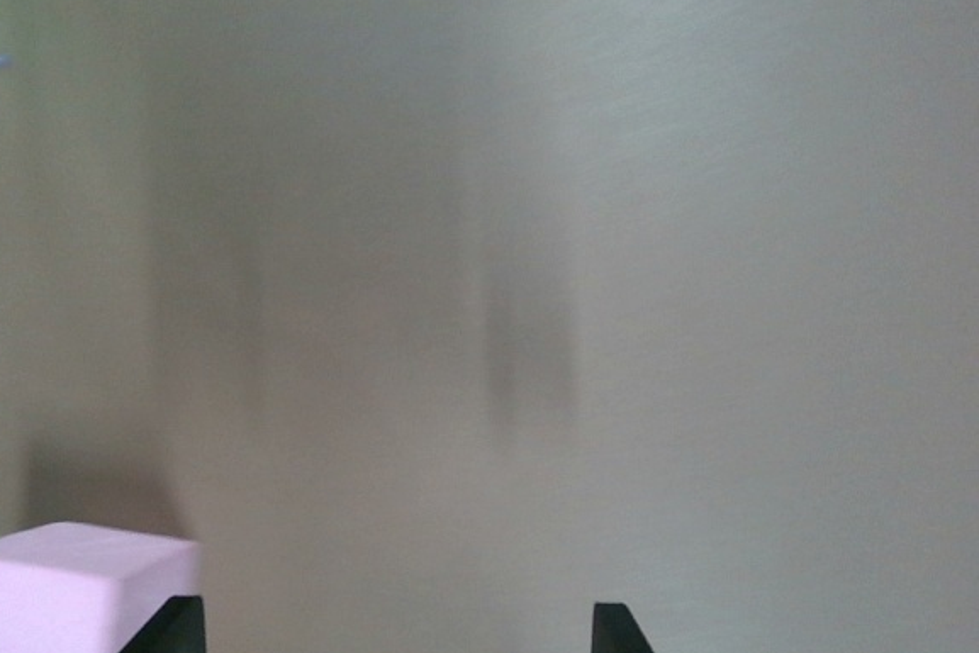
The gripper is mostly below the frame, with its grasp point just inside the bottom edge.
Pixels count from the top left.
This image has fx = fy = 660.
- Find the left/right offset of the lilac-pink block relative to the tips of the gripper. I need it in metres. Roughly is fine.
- Measured sideways from the fingers, the position of the lilac-pink block is 0.12 m to the left.
